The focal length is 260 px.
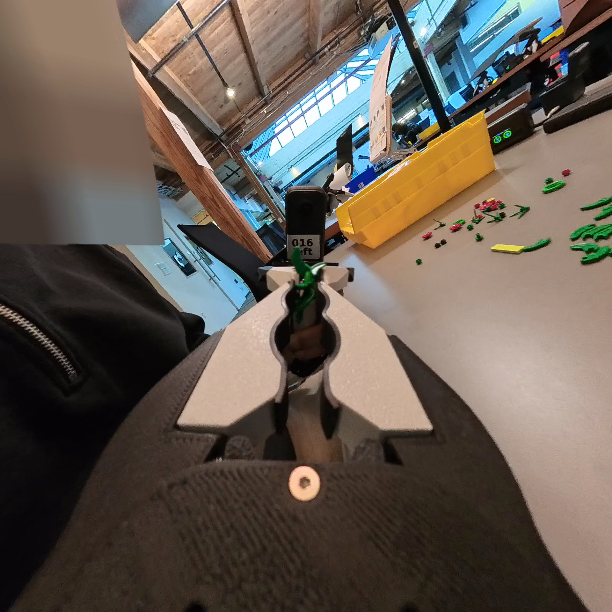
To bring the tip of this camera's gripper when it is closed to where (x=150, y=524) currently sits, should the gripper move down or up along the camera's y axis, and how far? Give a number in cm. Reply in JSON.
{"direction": "down", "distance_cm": 5.2}

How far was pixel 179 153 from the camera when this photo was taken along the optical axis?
5.739ft

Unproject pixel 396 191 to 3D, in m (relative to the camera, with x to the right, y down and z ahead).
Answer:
(0.171, -0.216, 0.483)

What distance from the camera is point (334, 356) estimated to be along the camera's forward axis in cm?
9.6

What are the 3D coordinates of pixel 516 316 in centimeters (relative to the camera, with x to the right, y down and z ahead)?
(14.4, 0.7, 17.5)

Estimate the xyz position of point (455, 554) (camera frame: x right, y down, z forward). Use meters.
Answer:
(0.024, 0.040, 0.041)

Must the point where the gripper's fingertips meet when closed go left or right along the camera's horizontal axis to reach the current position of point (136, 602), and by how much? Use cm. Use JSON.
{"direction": "left", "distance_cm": 2.4}

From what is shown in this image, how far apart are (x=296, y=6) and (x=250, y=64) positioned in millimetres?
1049

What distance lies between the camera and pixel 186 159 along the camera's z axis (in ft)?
5.775

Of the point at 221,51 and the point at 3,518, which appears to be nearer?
the point at 3,518

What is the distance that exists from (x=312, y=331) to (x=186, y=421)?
192 mm

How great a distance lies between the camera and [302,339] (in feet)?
0.834

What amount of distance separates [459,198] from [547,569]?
0.545 meters

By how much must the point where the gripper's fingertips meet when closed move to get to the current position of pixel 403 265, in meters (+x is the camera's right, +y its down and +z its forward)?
(0.140, -0.044, 0.217)

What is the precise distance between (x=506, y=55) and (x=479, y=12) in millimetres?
4830

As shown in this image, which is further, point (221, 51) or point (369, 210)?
point (221, 51)

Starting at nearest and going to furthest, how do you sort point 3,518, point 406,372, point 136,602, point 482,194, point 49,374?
1. point 136,602
2. point 406,372
3. point 3,518
4. point 49,374
5. point 482,194

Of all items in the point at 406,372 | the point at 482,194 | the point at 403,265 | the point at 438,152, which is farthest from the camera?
the point at 438,152

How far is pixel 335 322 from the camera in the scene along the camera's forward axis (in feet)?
0.328

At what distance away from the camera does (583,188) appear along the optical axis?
0.834 ft

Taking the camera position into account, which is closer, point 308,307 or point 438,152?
point 308,307

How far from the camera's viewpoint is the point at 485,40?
4.794 meters

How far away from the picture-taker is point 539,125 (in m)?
0.542

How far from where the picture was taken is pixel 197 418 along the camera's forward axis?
66 mm

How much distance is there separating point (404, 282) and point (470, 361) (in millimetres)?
170

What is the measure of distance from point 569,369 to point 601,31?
2.505m

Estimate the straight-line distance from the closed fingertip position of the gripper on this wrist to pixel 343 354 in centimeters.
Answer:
7.5
